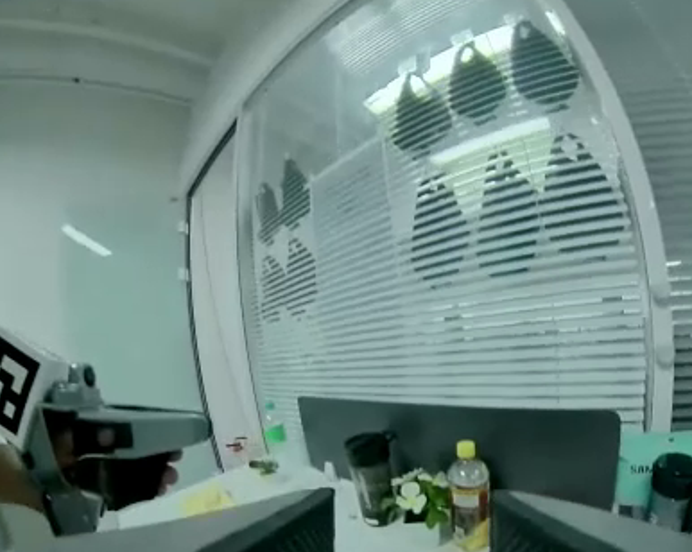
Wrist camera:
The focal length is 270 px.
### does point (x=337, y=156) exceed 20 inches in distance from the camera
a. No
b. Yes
b

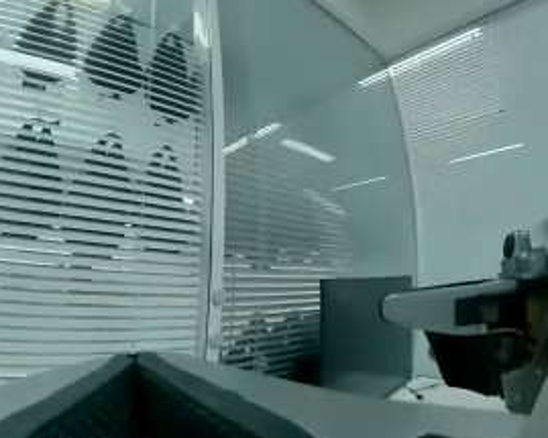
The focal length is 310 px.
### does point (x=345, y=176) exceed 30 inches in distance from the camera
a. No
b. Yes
b

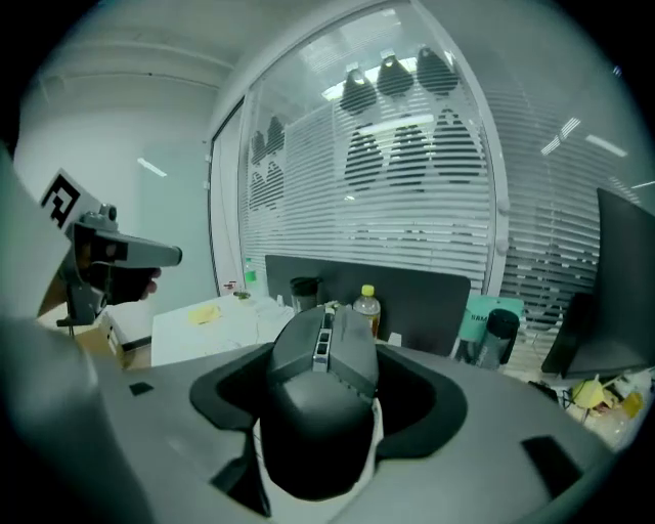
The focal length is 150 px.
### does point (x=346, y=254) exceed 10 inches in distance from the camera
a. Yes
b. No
a

